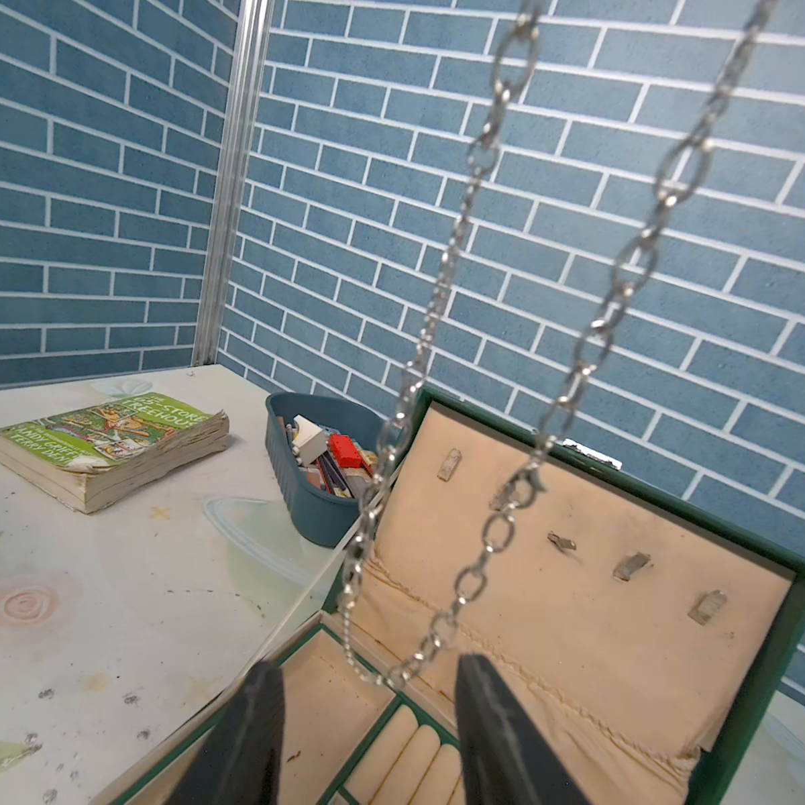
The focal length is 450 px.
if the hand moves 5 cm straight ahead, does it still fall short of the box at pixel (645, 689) Yes
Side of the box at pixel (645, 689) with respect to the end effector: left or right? Right
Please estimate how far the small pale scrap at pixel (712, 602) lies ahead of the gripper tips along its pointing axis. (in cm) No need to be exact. 12 cm
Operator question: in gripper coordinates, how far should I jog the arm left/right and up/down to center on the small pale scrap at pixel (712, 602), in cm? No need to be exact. Right 19 cm and down 11 cm
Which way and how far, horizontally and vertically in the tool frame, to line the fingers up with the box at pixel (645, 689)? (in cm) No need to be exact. Right 16 cm and down 16 cm
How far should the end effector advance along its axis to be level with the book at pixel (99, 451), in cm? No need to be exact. 32 cm
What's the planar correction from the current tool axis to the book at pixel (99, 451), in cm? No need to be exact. Left 26 cm and down 14 cm
